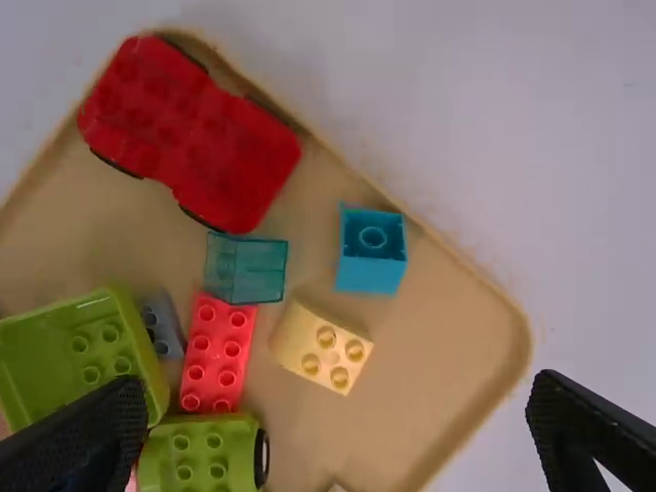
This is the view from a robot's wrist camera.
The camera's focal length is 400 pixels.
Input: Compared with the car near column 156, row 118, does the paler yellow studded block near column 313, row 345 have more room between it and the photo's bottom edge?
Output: no
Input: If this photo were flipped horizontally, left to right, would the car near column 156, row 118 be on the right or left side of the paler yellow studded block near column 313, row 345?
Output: right
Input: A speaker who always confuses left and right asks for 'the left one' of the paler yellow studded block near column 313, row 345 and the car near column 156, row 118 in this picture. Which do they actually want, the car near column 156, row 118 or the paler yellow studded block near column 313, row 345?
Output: the paler yellow studded block
